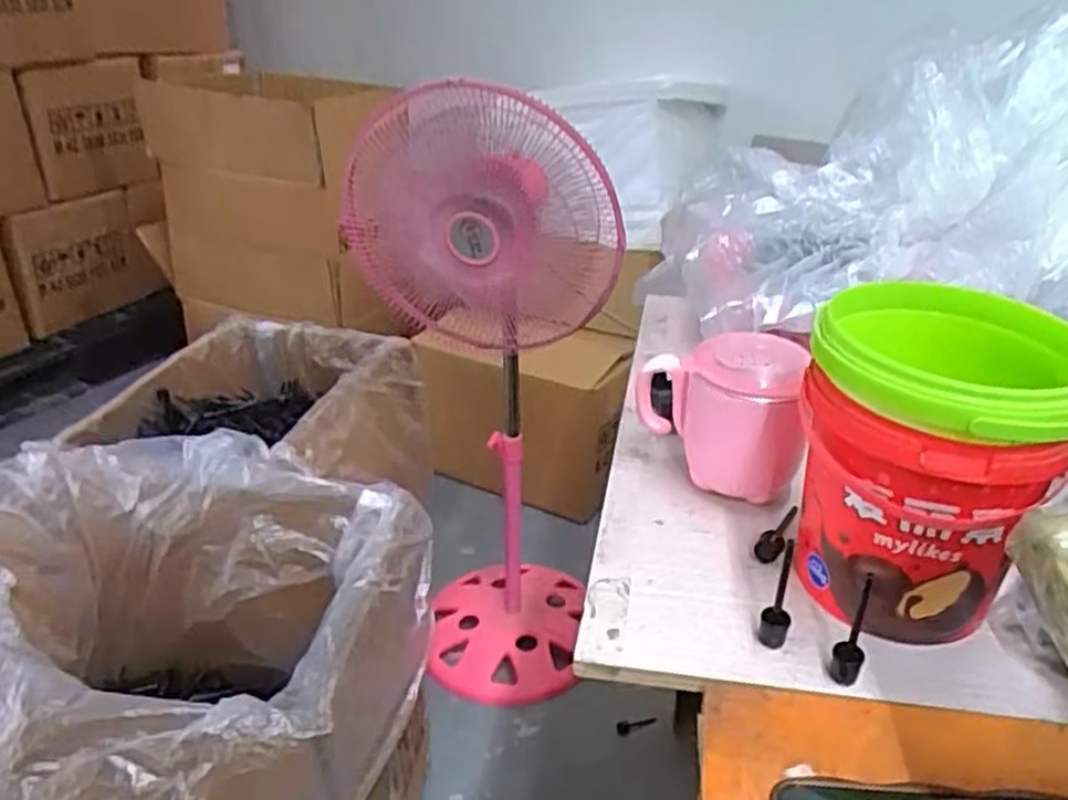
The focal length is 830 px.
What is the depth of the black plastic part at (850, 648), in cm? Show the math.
Edge pixels: (868, 574), (843, 686)
Real size ≈ 5.5 cm
Size in pixels = √((868 − 843)² + (686 − 574)²) = 115 px
Distance = focal length × real size ÷ size in pixels = 830 × 5.5 ÷ 115 = 39.7 cm
